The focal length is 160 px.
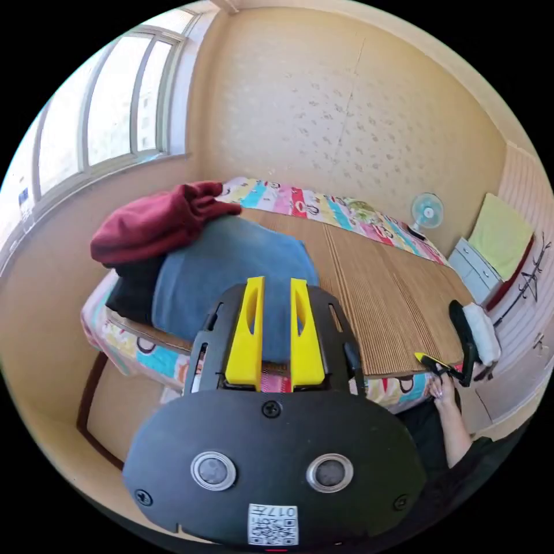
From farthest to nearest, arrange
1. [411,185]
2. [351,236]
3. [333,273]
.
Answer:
1. [411,185]
2. [351,236]
3. [333,273]

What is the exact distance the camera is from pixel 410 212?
1571 mm

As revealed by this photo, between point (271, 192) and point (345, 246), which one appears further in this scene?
point (271, 192)

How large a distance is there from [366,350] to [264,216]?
88.0 cm

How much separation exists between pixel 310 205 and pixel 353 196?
760 millimetres

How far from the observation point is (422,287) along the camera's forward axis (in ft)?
2.444

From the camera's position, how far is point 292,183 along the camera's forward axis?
1653 mm

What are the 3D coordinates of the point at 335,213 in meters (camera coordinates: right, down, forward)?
(0.485, -0.581, 1.265)

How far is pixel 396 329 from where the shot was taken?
1.656 ft

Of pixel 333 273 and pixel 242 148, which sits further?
pixel 242 148

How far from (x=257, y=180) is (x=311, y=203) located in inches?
29.82

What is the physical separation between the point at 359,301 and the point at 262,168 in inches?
68.91

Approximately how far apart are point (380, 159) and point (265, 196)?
4.545 ft

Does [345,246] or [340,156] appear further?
[340,156]

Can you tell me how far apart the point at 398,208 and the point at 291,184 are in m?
1.370

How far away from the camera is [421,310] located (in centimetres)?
60.4

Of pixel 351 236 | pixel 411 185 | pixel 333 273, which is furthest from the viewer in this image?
pixel 411 185

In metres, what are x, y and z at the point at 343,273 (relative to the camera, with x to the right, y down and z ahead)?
(0.289, -0.037, 0.688)

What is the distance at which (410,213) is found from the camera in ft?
5.178

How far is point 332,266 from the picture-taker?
0.712 m

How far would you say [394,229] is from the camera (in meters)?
1.357

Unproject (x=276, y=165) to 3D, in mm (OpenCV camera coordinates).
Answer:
(-27, -1295, 1535)

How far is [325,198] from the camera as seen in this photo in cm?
154.0
